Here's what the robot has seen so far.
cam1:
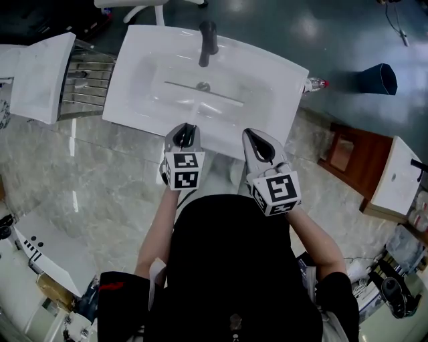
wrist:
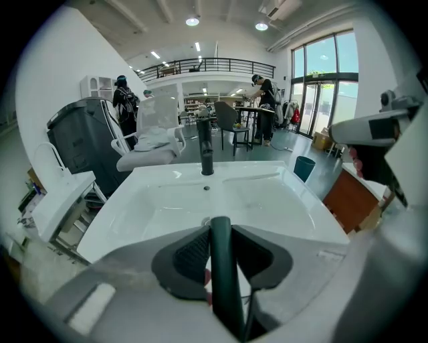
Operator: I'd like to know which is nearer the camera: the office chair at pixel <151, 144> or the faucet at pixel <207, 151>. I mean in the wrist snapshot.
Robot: The faucet
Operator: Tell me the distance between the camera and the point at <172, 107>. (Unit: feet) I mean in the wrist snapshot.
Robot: 2.4 feet
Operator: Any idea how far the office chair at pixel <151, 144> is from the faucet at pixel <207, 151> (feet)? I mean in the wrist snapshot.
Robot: 2.1 feet
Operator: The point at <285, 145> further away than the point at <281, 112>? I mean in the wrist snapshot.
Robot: Yes
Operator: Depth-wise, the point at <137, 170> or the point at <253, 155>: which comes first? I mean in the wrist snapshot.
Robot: The point at <137, 170>
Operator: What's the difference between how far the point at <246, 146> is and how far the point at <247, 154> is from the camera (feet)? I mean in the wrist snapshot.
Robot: 1.1 feet
